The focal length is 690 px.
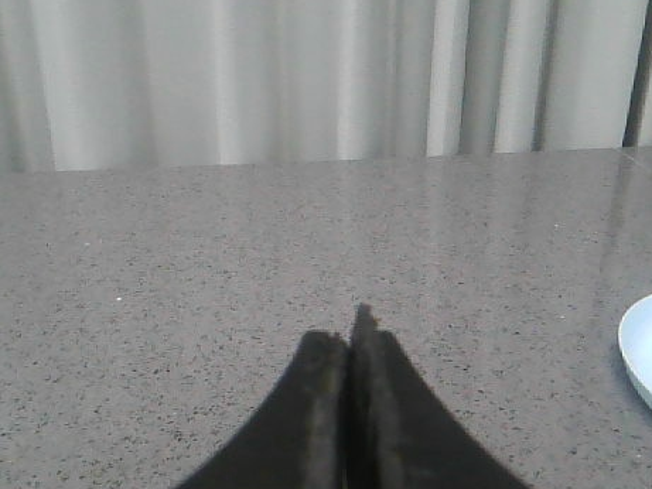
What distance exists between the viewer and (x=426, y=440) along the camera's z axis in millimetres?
83

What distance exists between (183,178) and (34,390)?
35.2 cm

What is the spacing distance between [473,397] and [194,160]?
0.480m

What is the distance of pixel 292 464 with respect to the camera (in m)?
0.077

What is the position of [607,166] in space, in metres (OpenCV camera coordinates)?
(0.314, -0.088, 0.764)

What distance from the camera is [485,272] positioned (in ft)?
1.799

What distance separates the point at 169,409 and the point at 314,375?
1.074ft

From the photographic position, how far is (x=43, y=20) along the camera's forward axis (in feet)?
2.261

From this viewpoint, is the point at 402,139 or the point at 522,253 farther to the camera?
the point at 402,139

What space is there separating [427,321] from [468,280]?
0.071 m

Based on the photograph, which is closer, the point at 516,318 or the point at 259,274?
the point at 516,318

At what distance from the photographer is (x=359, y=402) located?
105 millimetres

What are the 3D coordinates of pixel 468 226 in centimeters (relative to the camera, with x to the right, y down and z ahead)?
(13.0, -1.6, 62.5)

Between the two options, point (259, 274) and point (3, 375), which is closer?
point (3, 375)

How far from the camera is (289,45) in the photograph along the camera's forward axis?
0.746m

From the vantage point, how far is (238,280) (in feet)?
1.783

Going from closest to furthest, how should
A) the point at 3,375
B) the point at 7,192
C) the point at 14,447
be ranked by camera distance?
the point at 14,447 → the point at 3,375 → the point at 7,192

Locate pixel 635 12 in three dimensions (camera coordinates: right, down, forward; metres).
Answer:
(0.342, -0.257, 0.752)

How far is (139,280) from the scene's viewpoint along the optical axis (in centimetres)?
54.6

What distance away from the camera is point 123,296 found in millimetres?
524

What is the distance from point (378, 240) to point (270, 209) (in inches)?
4.80

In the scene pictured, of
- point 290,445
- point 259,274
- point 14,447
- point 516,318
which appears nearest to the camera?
point 290,445

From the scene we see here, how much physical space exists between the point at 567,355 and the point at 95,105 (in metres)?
0.538
